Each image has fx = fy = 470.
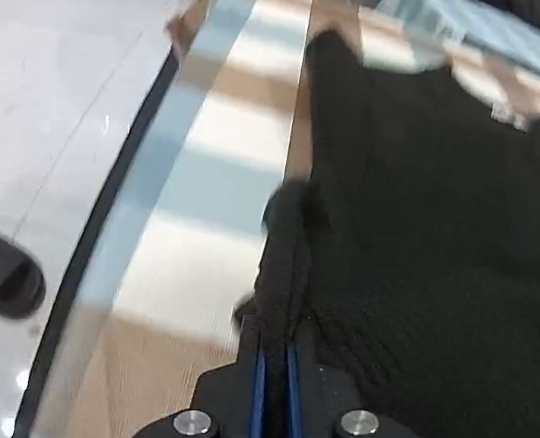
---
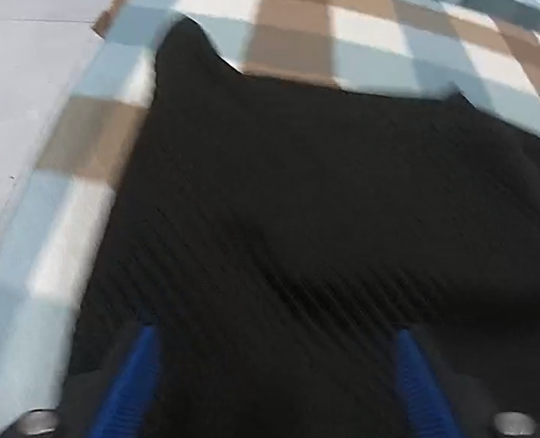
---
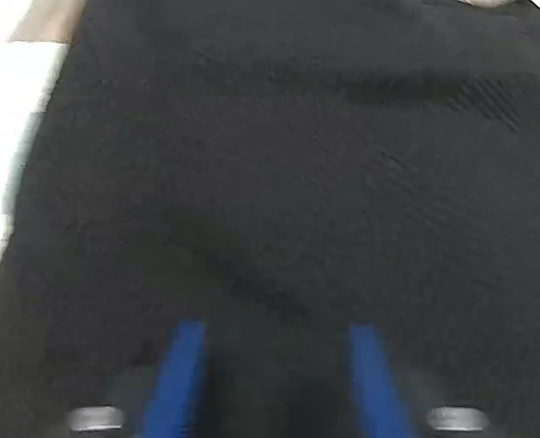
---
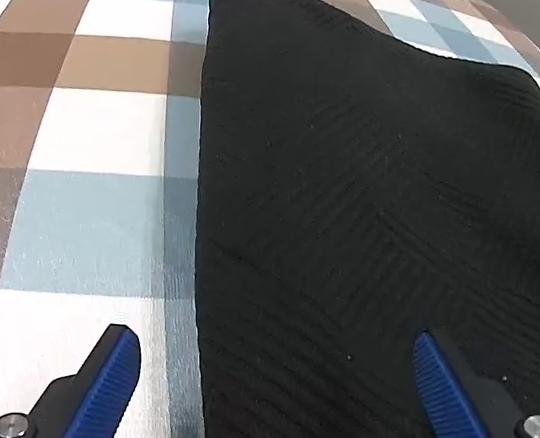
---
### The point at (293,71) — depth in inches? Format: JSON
{"answer_in": 10.8}

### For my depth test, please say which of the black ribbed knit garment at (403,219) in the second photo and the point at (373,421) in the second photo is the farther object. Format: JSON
{"answer": "black ribbed knit garment at (403,219) in the second photo"}

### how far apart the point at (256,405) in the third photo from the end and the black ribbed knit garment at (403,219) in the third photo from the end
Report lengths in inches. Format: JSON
{"answer_in": 4.7}

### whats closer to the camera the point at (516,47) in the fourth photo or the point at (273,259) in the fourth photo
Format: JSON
{"answer": "point at (273,259) in the fourth photo"}

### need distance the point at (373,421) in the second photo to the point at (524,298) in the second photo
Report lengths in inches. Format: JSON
{"answer_in": 4.3}

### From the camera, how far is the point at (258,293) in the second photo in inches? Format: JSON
{"answer_in": 7.7}

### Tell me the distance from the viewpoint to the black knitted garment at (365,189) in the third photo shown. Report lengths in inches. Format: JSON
{"answer_in": 8.0}

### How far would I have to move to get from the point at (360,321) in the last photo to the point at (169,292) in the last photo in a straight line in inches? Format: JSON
{"answer_in": 3.3}

